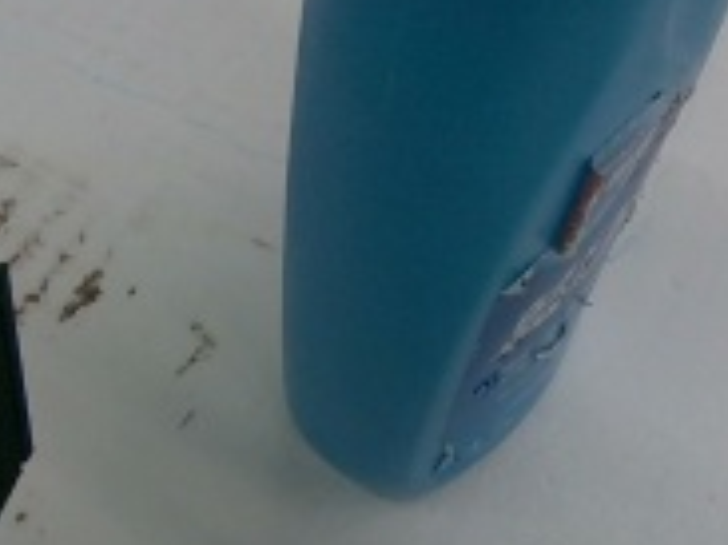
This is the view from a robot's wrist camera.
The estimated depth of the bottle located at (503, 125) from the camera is 9 cm.
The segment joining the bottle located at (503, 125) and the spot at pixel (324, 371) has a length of 7 cm.
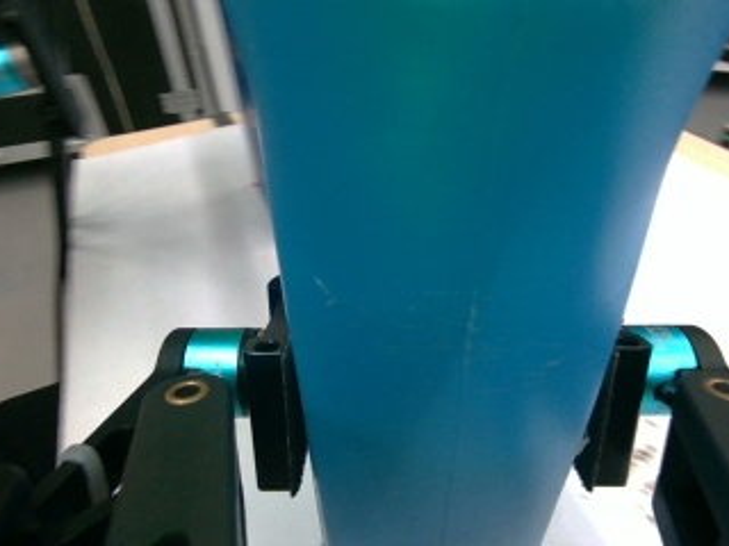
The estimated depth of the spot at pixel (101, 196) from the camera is 42 cm.
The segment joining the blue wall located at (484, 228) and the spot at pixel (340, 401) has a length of 3 cm.
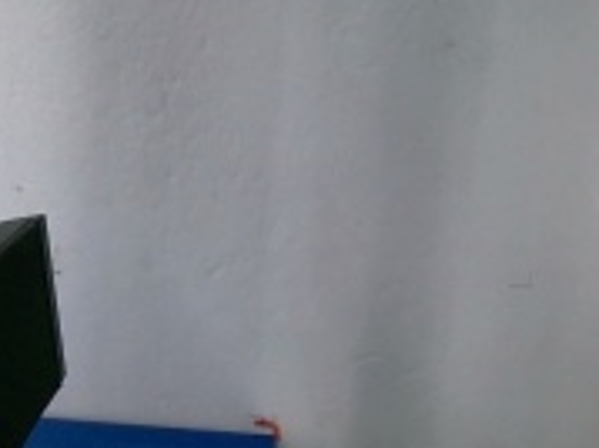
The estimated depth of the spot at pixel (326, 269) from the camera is 25 cm.
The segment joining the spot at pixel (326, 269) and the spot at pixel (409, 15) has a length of 9 cm.
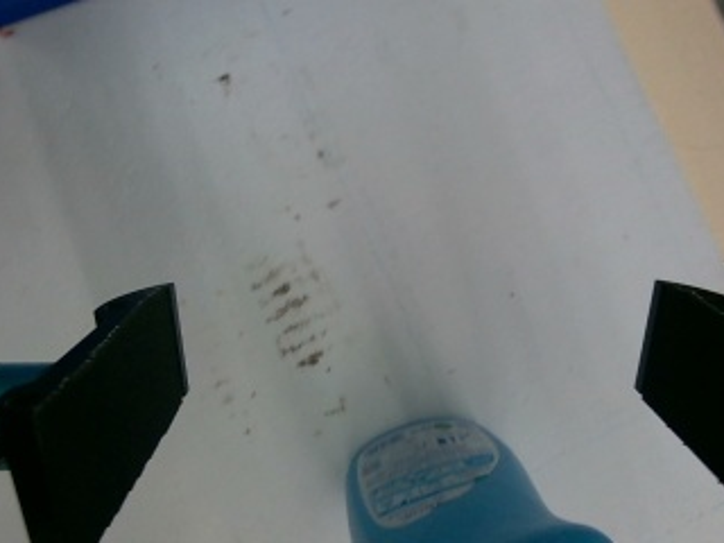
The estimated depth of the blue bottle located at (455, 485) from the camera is 20 cm.
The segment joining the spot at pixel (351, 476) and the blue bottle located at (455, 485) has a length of 8 cm.
